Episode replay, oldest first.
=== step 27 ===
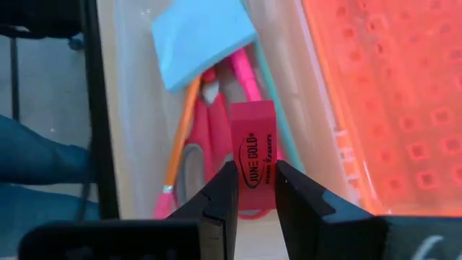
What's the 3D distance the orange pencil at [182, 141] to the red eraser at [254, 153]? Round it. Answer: Around 9 cm.
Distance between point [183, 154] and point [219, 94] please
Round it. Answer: Approximately 5 cm.
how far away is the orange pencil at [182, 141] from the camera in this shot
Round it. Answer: 17 cm or so.
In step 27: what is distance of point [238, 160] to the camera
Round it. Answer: I'd say 10 cm.
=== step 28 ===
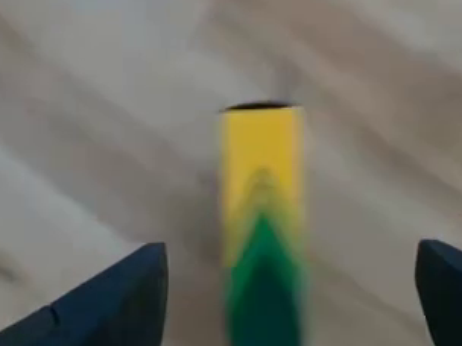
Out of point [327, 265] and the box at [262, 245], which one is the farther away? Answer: Point [327, 265] is deeper.
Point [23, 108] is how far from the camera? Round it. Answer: Estimated at 27 cm.
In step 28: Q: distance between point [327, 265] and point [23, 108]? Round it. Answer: Approximately 18 cm.
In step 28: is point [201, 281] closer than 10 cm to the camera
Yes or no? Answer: No.
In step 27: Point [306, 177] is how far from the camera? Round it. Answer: Roughly 9 cm from the viewpoint.
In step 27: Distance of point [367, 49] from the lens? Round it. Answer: Roughly 16 cm.
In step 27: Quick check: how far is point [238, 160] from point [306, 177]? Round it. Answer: Looks like 3 cm.
